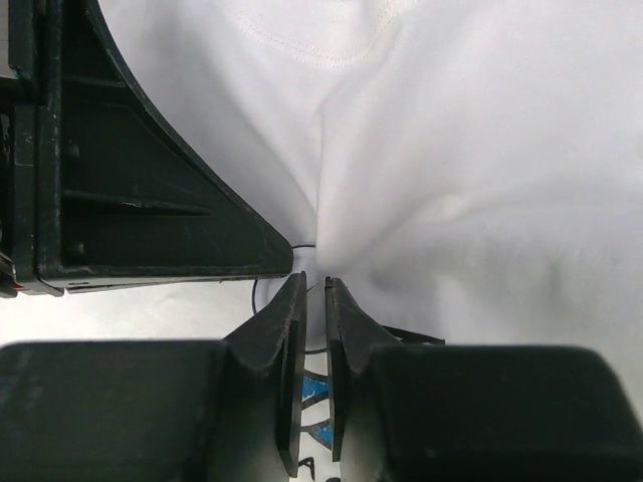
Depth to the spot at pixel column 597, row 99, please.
Approx. 128mm
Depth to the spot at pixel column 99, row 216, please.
Approx. 117mm
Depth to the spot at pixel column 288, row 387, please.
Approx. 90mm
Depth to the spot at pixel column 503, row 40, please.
Approx. 139mm
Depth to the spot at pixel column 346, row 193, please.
Approx. 146mm
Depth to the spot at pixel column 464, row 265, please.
Approx. 133mm
